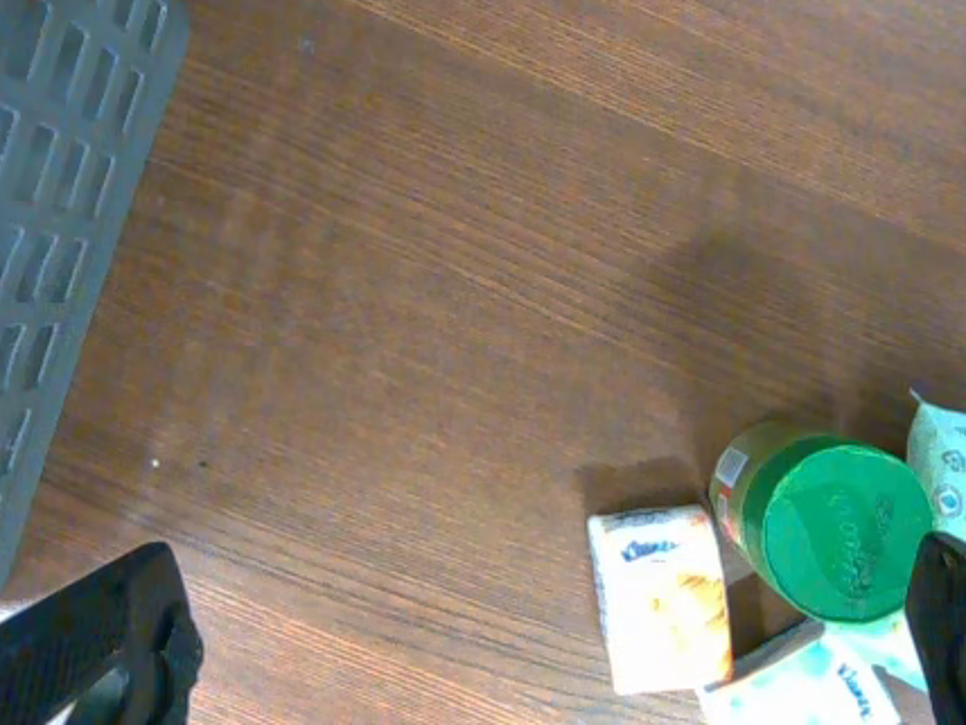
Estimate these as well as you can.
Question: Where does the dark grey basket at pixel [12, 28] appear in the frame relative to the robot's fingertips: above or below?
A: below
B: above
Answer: B: above

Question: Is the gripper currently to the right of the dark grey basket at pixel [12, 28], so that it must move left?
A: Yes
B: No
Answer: A: Yes

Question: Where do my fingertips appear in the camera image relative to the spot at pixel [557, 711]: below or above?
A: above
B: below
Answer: A: above

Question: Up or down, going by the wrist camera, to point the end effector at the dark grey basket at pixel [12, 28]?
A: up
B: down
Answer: A: up

